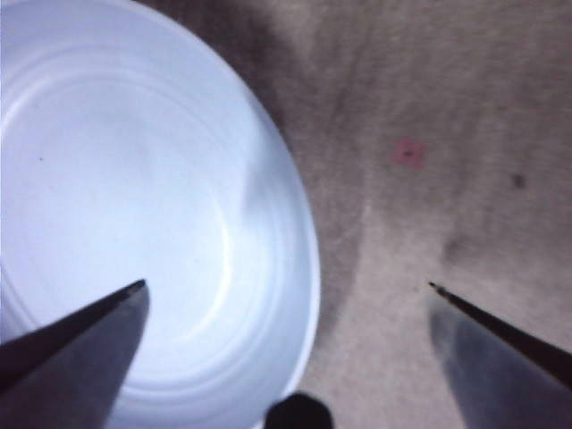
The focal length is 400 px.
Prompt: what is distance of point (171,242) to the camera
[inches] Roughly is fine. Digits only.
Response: 7

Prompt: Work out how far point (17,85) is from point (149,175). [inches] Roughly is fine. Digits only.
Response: 3

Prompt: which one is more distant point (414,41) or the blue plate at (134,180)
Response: blue plate at (134,180)

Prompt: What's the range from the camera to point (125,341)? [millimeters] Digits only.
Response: 113

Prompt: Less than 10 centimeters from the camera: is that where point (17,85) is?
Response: no

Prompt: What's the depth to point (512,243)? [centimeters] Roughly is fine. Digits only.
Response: 15

